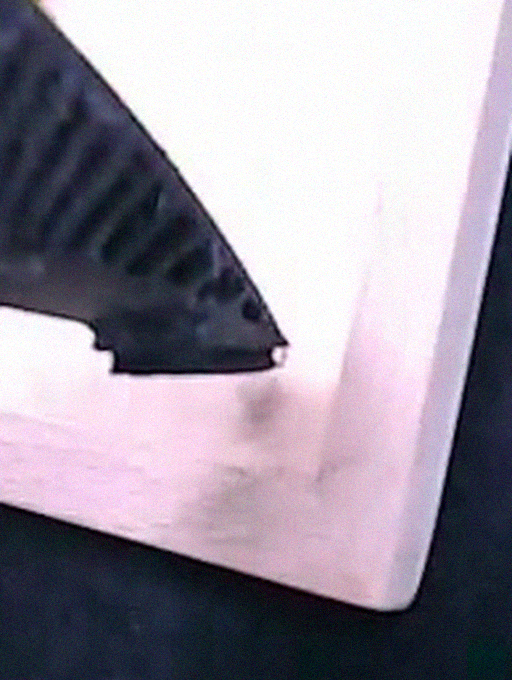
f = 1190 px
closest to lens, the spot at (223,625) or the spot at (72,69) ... spot at (72,69)
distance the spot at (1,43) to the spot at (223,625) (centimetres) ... 6
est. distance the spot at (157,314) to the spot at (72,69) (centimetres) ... 2
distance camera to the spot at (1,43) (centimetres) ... 10
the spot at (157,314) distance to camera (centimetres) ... 12
